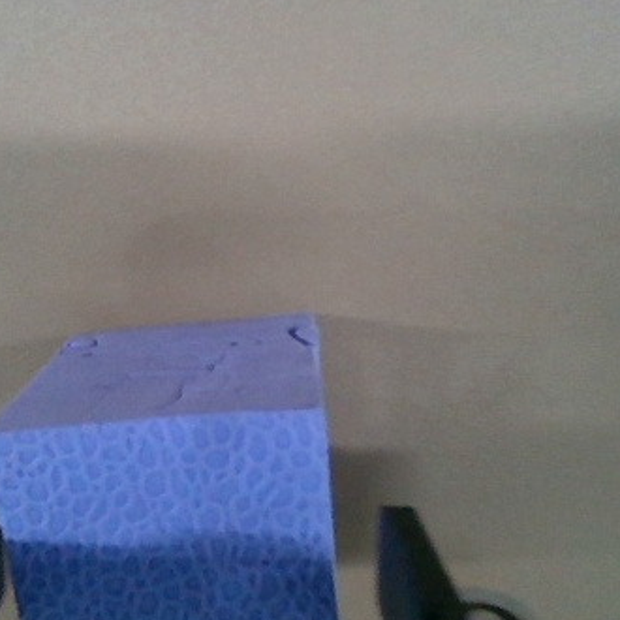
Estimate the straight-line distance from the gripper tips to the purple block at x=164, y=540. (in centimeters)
4.6

